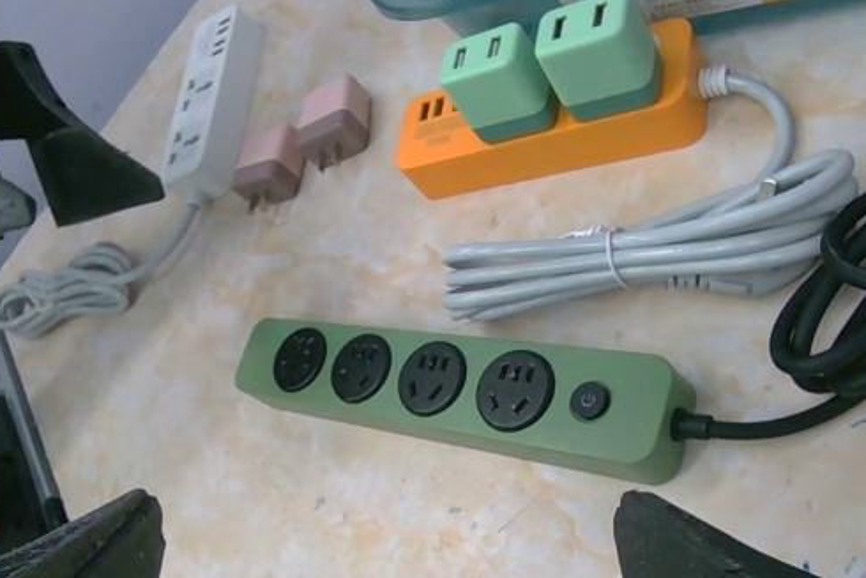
| gripper approach offset of the plug at pixel [598, 53] | 226 mm |
| tool tip to the orange socket strip at pixel [453, 165] | 289 mm |
| sideways alignment to the green power strip at pixel [566, 407] | right 66 mm |
| the green power strip at pixel [566, 407] approach depth from the fingertips | 116 mm |
| lateral correction for the plug at pixel [598, 53] | right |
